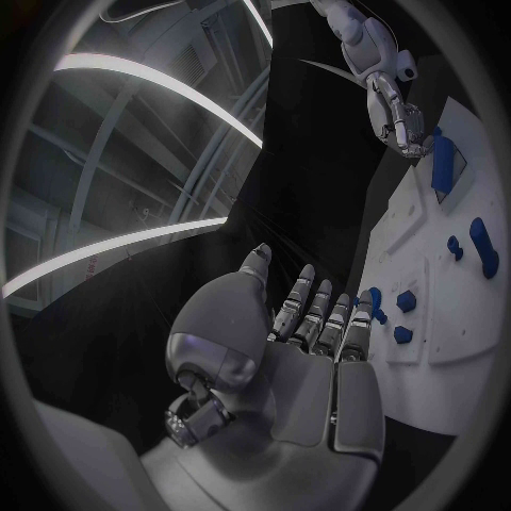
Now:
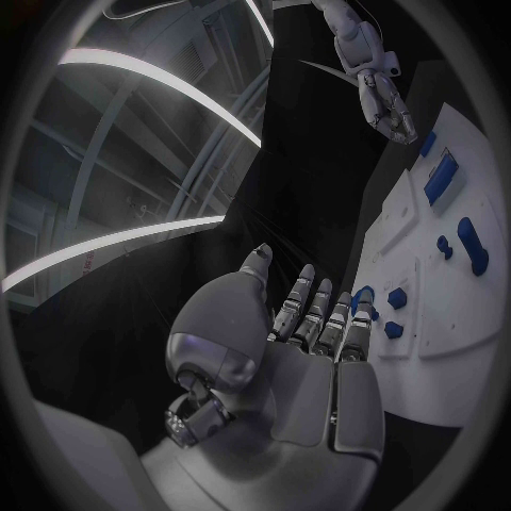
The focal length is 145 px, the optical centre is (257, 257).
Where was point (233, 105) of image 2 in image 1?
[234, 107]
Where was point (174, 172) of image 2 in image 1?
[175, 175]
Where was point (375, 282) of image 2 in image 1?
[382, 284]
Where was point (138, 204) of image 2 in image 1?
[141, 208]
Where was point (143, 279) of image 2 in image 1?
[145, 282]
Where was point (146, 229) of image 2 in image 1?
[148, 232]
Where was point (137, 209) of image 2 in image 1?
[140, 212]
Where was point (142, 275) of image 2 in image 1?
[144, 278]
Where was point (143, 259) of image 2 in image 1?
[145, 262]
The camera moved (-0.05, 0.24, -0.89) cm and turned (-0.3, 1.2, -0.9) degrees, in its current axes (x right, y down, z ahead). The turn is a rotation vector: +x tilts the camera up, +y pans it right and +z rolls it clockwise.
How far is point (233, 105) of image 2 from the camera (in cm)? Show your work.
Match in image 1: (234, 107)
Lens distortion: too large to triangulate
Depth by eye ≈ 222.0 cm
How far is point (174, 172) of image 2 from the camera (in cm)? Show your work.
Match in image 1: (175, 175)
Lens distortion: too large to triangulate
Depth by eye ≈ 228.8 cm
